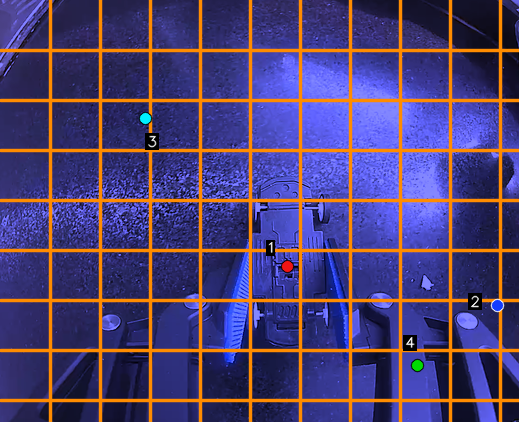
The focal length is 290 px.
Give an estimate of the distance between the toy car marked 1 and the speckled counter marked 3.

4 inches.

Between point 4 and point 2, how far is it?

5 inches.

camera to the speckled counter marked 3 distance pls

6 inches.

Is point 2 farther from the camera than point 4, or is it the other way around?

Point 2.

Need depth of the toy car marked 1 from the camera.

4 inches.

